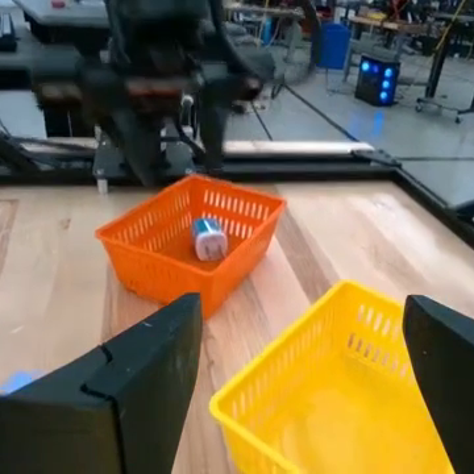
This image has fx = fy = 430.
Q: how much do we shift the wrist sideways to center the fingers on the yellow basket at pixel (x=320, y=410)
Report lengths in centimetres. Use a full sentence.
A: The left-right offset of the yellow basket at pixel (x=320, y=410) with respect to the end effector is 2.7 centimetres to the right.
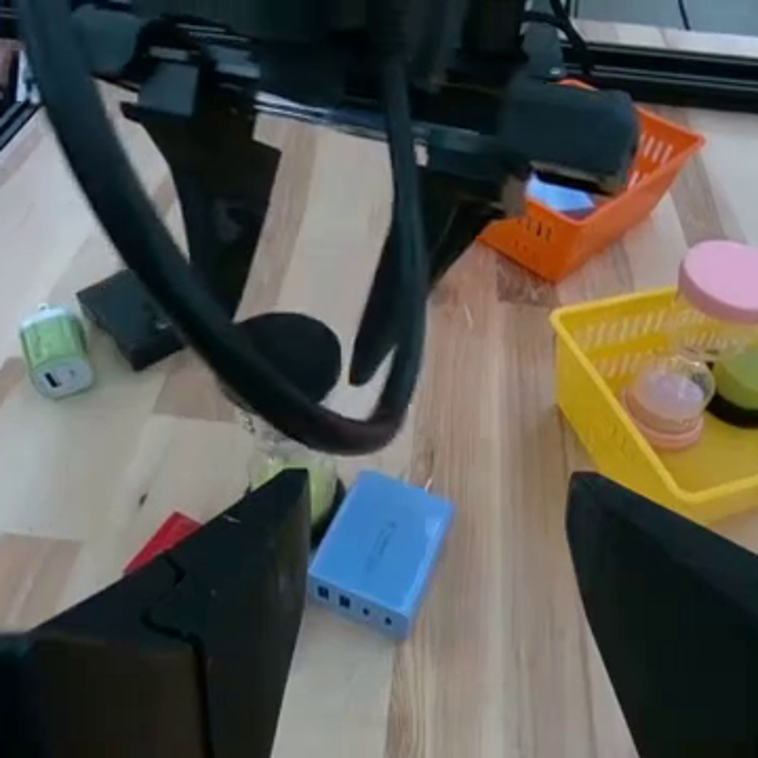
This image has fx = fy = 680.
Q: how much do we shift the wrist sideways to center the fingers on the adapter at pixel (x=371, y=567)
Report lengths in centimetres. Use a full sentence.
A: The left-right offset of the adapter at pixel (x=371, y=567) with respect to the end effector is 1.2 centimetres to the left.
